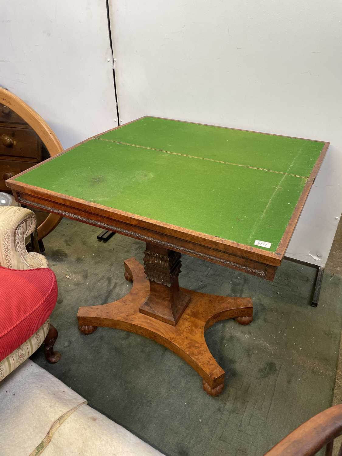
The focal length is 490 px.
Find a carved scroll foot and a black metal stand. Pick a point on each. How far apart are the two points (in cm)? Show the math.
Carved scroll foot: pixel (50, 345), depth ≈ 173.4 cm
Black metal stand: pixel (316, 281), depth ≈ 209.2 cm
Gap in the image plane ≈ 107.6 cm
Depth gap = 209.2 − 173.4 = 35.8 cm
Total distance = √(gap in the image plane² + depth gap²) = √(107.6² + 35.8²) = 113.4 cm
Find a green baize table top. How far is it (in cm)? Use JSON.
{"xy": [188, 176], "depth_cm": 156.7}
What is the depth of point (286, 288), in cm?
208.9
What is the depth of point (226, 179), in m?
1.545
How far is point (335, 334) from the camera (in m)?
1.866
